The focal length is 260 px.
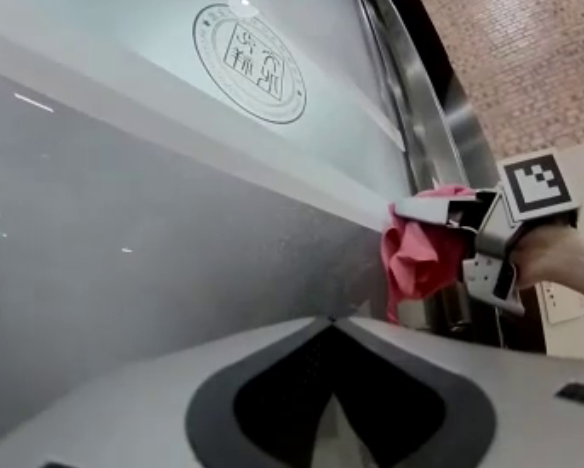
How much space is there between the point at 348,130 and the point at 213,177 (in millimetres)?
211

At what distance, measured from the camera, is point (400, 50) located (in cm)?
45.2

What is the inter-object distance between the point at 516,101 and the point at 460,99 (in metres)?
0.787

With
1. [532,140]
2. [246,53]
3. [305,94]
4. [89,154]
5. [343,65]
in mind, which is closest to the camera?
[89,154]

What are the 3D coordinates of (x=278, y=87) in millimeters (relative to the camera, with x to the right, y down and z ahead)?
(-14, -131, 208)

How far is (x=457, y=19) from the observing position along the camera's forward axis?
1700mm

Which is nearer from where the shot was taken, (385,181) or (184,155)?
(184,155)

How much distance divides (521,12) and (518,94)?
3.098 ft

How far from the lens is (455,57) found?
1743 millimetres

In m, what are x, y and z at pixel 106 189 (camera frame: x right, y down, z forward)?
(-0.090, -0.019, 0.110)

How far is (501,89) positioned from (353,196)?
230.3cm

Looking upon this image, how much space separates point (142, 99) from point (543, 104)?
7.935 feet

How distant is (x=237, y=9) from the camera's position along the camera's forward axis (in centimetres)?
18.6

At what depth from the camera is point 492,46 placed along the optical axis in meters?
1.493

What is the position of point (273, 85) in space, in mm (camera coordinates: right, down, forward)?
(-18, -130, 203)

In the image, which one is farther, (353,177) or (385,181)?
(385,181)

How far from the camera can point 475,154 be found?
1.137m

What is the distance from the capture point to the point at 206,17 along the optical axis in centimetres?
15.7

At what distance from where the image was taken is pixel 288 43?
0.238m

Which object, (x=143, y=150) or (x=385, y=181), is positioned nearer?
(x=143, y=150)

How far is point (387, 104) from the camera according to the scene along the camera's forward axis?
1.517 feet

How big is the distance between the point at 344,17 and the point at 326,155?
457mm

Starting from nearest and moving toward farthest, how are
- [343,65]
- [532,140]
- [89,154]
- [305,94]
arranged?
[89,154]
[305,94]
[343,65]
[532,140]
